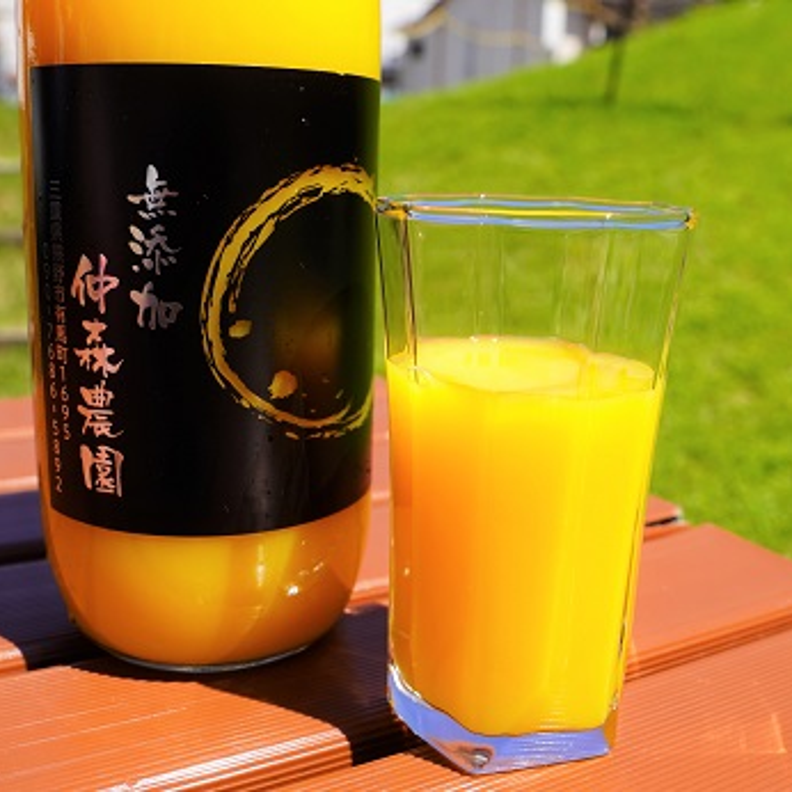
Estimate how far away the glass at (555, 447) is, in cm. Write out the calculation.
Opposite edges: (526, 197), (541, 767)
Real span ≈ 12.7 cm
Apparent span = √((541 - 526)² + (767 - 197)²) = 570 px
Focal length ≈ 830 px
Distance from the camera = focal length × real span / apparent span = 830 × 12.7 / 570 = 18.5 cm
